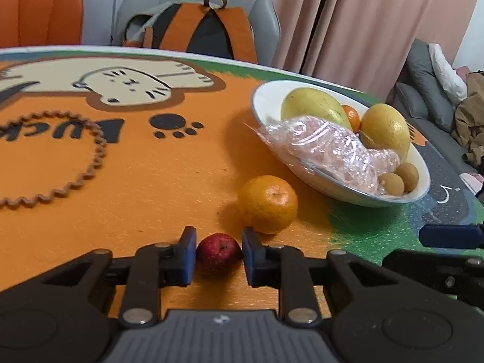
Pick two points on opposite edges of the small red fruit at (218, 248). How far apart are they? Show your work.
Actual size ≈ 2.2 cm
Endpoints: (218, 232), (218, 277)
Size in pixels = 277 - 232 = 45 px
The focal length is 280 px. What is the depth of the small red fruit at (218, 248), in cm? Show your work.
Depth = focal length * actual size / size in pixels = 280 * 2.2 / 45 = 13.7 cm
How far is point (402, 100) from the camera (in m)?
1.705
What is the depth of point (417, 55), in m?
1.626
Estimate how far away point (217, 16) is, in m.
0.685
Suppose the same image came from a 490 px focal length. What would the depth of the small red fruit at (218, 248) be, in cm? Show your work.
Depth = focal length * actual size / size in pixels = 490 * 2.2 / 45 = 24.0 cm
